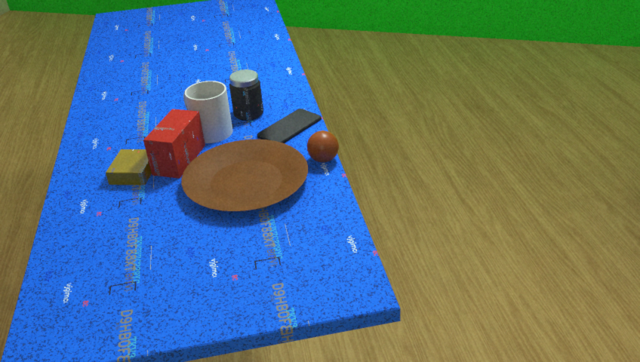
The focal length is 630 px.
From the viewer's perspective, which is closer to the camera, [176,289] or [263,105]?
[176,289]

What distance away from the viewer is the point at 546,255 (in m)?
2.354

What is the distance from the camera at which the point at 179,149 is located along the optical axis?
1.220m

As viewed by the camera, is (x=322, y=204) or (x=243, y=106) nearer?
(x=322, y=204)

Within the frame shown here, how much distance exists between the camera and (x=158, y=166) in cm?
123.2

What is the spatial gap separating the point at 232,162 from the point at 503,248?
145.5 centimetres

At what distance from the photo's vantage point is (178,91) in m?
1.545

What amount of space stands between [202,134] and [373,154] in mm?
1737

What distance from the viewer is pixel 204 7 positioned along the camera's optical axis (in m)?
2.019

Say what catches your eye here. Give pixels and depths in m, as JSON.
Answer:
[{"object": "box", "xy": [129, 168], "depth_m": 1.221}, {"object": "plate", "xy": [244, 175], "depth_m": 1.226}, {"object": "phone", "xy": [290, 126], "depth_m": 1.362}, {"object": "jar", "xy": [246, 95], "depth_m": 1.365}]

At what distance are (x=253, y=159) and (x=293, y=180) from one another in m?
0.126

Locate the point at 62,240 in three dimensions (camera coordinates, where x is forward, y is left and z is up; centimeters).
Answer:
(109.9, 44.6, -10.4)

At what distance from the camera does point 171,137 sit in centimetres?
120.4

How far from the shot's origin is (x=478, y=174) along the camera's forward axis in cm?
279.8

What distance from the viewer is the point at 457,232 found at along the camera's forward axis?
97.88 inches

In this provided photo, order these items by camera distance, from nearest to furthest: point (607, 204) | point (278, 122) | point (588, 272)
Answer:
point (278, 122)
point (588, 272)
point (607, 204)

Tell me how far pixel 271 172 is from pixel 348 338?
1.023m

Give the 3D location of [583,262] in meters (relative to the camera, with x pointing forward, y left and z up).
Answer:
(2.314, -0.962, -0.296)
